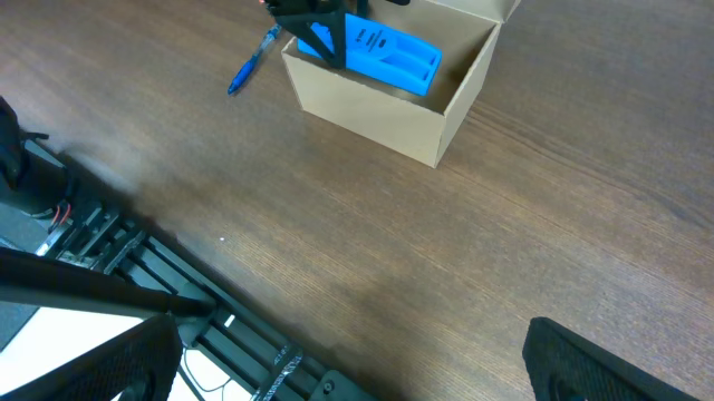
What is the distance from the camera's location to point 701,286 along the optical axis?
0.34 meters

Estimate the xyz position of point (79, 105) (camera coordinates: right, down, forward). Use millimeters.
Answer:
(-409, -140, 534)

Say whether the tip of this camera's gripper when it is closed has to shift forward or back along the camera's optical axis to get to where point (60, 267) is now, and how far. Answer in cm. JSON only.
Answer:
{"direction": "forward", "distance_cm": 12.9}

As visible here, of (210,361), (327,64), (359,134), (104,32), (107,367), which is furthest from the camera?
(104,32)

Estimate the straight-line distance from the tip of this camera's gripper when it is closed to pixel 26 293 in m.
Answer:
0.21

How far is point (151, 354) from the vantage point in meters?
0.08

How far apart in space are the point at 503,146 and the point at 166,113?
45.3 cm

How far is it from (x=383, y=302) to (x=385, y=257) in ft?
0.15

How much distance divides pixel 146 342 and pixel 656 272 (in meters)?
0.44

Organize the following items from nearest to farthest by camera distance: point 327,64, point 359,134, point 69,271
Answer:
point 69,271 → point 327,64 → point 359,134

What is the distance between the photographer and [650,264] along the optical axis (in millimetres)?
358

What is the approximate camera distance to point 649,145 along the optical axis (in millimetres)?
407

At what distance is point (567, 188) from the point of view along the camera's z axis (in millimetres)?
399

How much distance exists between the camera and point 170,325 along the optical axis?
0.09 metres

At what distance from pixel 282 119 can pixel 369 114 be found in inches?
5.40

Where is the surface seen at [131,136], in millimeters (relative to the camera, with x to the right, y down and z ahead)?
(-310, -87, 500)

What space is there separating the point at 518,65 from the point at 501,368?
14.52 inches

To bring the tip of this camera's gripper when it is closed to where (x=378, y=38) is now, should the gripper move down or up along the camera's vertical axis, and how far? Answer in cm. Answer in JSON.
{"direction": "up", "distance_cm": 19.9}

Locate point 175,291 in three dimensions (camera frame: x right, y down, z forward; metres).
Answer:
(-0.192, 0.099, 0.388)

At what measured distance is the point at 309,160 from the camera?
1.481 ft

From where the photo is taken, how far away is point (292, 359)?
34.5 cm

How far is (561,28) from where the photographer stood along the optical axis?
487mm

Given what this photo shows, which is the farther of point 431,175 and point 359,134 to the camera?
point 359,134

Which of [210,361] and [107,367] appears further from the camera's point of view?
[210,361]

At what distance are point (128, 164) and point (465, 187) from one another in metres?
0.44

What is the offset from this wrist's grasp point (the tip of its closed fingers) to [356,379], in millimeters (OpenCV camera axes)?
(3, 141, 256)
